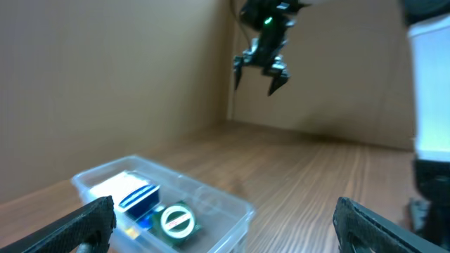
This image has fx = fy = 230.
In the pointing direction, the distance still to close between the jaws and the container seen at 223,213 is 19.4 cm.
